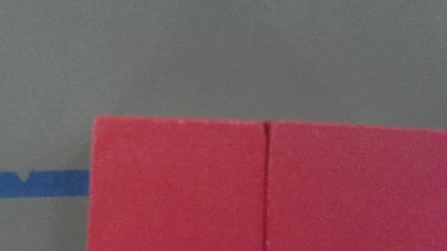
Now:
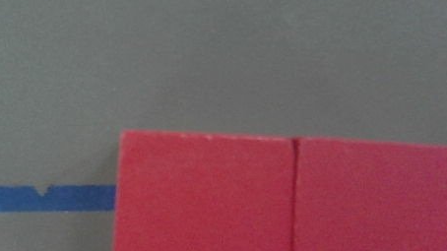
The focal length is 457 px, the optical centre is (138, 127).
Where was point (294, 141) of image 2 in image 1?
[265, 124]
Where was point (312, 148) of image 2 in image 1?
[283, 131]
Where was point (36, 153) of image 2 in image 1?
[17, 138]
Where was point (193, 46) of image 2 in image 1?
[172, 30]
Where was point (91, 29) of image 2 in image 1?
[69, 13]
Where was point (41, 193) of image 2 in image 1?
[23, 179]
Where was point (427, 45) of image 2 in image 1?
[406, 26]
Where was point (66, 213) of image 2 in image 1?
[48, 197]
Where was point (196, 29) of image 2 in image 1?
[175, 12]
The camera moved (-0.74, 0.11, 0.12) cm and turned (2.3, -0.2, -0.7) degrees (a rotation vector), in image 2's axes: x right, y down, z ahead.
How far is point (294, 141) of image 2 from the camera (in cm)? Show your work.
Match in image 1: (265, 124)
Lens distortion: small
Corrected for the turn = (265, 124) rotated by (-2.3, 0.2, 0.7) degrees = (267, 144)
Disparity in x = 267 − 294 = -27 px
Pixels from centre = 267 − 138 = 129 px
Depth = (focal length × move right − pixels from centre × move ahead) ÷ disparity = (457 × (-0.74) − 129 × 0.12) ÷ (-27) = (-338.18 − 15.48) ÷ (-27) = -353.66 ÷ (-27) = 13.1 cm
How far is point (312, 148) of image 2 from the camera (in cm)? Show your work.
Match in image 1: (283, 131)
Lens distortion: small
Corrected for the turn = (283, 131) rotated by (-2.3, 0.2, 0.7) degrees = (285, 151)
Disparity in x = 285 − 312 = -27 px
Pixels from centre = 285 − 138 = 147 px
Depth = (focal length × move right − pixels from centre × move ahead) ÷ disparity = (457 × (-0.74) − 147 × 0.12) ÷ (-27) = (-338.18 − 17.64) ÷ (-27) = -355.82 ÷ (-27) = 13.2 cm
